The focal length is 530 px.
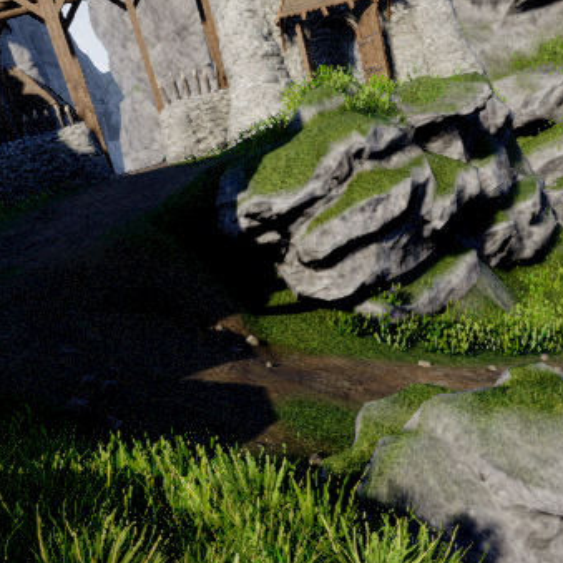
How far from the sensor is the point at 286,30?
25.9 meters

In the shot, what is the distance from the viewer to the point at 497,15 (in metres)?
32.6

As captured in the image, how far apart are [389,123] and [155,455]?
12527mm

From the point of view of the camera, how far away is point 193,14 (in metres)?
53.6

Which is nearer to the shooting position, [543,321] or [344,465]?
[344,465]

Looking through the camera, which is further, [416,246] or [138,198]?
[138,198]

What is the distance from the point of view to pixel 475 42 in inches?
1237

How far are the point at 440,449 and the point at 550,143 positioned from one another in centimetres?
2664

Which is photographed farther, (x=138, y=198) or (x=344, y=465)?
(x=138, y=198)

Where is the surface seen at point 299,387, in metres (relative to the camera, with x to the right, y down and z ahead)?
(0.33, 2.07, 10.32)

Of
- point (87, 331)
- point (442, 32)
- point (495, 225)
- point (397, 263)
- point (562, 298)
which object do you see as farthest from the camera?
point (442, 32)

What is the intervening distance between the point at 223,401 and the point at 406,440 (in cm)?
351

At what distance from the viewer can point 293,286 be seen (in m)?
14.8

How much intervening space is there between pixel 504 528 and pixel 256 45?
2405 cm

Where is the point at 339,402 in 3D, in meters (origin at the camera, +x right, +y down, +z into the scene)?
(1.05, 2.25, 9.91)

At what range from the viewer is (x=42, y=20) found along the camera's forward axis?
28662 mm

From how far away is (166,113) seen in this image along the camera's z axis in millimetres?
28036

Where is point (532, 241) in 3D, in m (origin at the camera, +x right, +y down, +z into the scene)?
(9.22, -1.46, 20.28)

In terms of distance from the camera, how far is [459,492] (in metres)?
6.10

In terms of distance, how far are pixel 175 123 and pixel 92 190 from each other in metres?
7.02

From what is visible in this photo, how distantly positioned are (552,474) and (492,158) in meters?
14.6

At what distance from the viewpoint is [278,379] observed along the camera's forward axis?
1056 centimetres

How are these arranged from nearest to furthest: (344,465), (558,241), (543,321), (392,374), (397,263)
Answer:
(344,465)
(392,374)
(397,263)
(543,321)
(558,241)
